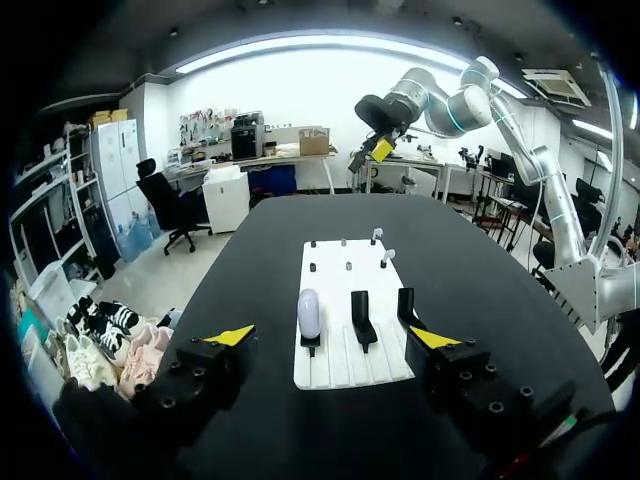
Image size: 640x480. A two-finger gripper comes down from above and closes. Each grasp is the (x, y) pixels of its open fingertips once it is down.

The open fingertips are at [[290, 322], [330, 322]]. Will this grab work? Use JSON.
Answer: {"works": true}

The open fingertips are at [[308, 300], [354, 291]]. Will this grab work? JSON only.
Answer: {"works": false, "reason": "finger_hits_object"}

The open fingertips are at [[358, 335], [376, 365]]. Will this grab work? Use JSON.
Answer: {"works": false, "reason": "finger_hits_object"}

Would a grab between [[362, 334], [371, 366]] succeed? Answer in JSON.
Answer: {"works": false, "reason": "finger_hits_object"}

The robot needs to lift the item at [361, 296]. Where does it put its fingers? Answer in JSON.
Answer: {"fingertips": [[343, 328], [377, 324]]}

